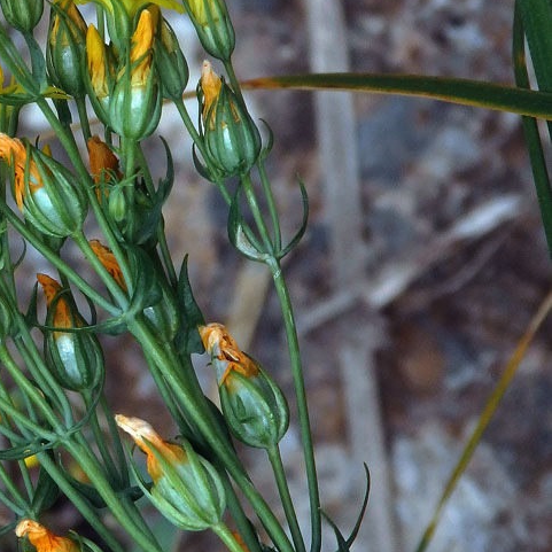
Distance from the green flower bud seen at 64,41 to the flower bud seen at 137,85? 9 millimeters
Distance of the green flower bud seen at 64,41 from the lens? 151 millimeters
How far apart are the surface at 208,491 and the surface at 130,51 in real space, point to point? 39 millimeters
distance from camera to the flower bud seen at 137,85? 146 millimeters
